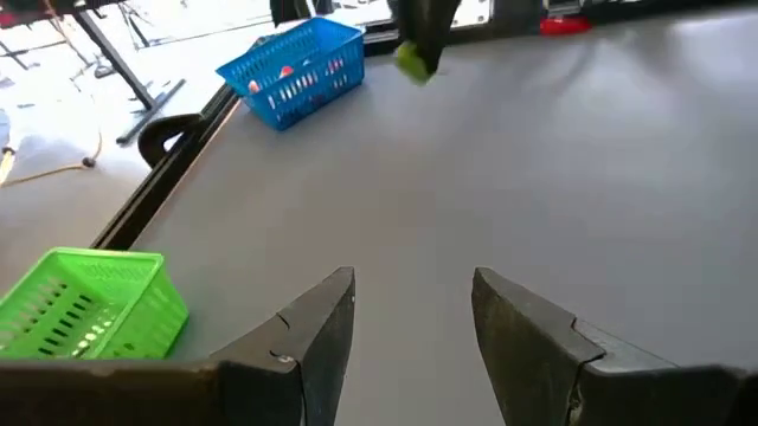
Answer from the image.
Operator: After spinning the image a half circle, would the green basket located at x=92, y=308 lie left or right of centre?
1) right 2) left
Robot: 1
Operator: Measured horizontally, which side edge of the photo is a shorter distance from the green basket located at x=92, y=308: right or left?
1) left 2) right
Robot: 1
